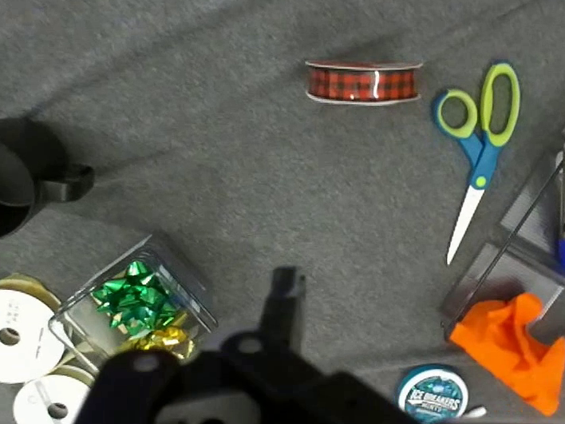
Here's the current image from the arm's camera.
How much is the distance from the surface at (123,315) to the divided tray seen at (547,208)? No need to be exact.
around 43 cm

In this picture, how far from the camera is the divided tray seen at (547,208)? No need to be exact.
around 58 cm

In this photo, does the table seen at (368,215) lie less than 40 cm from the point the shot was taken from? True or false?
false

